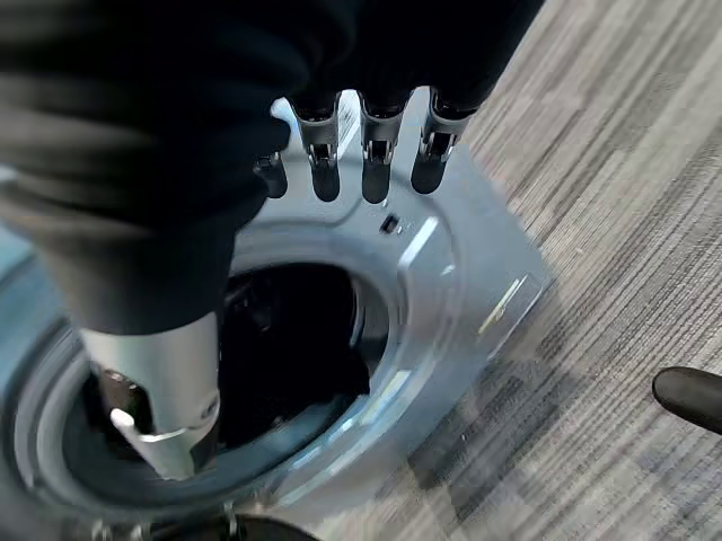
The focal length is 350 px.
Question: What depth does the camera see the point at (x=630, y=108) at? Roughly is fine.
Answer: Roughly 55 cm

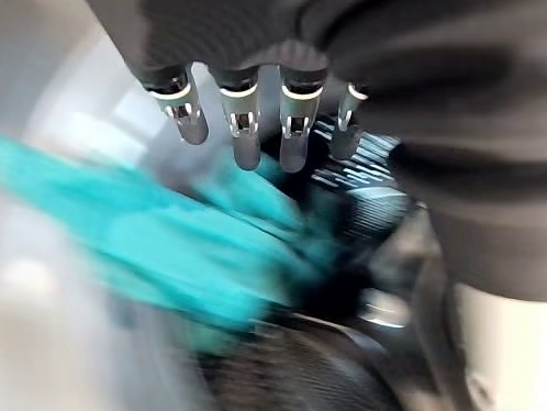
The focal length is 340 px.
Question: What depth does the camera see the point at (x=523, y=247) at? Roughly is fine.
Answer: Roughly 6 cm

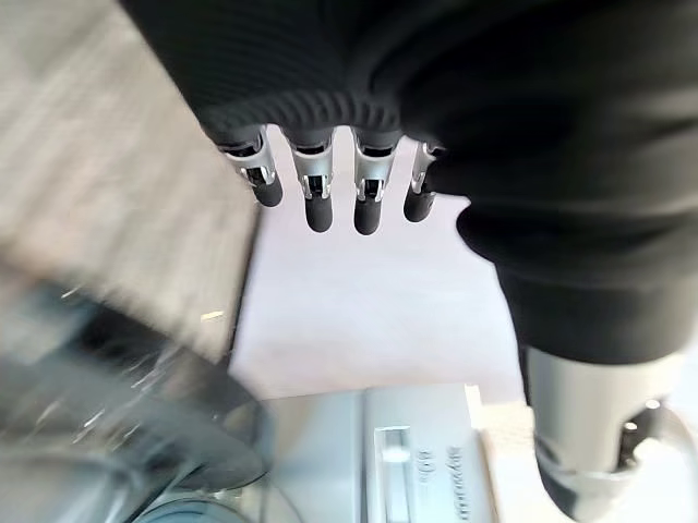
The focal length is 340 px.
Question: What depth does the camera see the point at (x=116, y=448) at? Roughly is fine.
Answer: Roughly 30 cm

